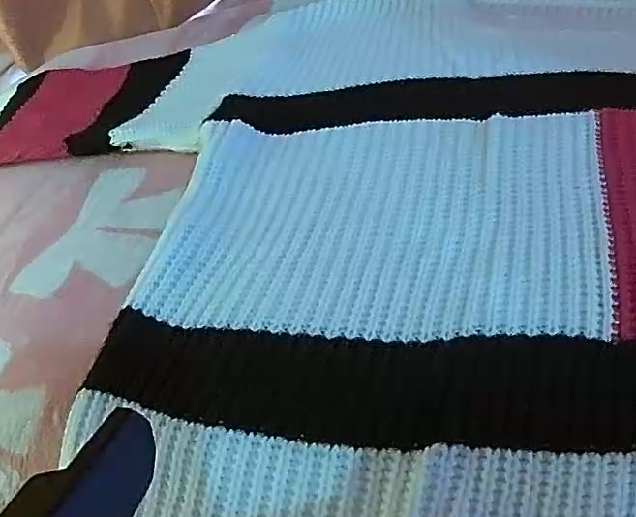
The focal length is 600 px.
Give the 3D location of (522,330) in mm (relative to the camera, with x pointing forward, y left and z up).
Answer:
(222, -79, -28)

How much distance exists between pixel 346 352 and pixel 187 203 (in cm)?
13.5

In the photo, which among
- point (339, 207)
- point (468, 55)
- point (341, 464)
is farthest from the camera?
point (468, 55)

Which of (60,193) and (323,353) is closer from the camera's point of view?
(323,353)

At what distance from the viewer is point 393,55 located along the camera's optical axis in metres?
0.40

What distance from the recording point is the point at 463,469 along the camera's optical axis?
18.9cm

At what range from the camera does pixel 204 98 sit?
1.365ft

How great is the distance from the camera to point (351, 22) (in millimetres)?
447

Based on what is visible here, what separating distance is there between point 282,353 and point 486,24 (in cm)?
30.1

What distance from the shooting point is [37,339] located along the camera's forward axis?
0.30 metres

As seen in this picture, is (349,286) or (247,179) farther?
(247,179)

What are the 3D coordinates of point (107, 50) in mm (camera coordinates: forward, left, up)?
(543, 213, 202)

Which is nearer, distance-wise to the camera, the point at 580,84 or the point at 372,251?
the point at 372,251

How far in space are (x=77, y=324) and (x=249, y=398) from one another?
12.6 centimetres

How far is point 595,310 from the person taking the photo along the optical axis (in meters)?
0.22

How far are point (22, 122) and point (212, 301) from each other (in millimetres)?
333

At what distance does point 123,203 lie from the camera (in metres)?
0.37

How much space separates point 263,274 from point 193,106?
187 mm

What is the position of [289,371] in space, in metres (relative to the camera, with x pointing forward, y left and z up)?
(0.236, 0.012, -0.045)

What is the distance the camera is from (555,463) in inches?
7.16

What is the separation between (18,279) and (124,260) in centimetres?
8.1

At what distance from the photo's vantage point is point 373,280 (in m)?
0.26

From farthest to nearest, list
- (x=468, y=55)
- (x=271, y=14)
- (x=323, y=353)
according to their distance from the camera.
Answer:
(x=271, y=14), (x=468, y=55), (x=323, y=353)
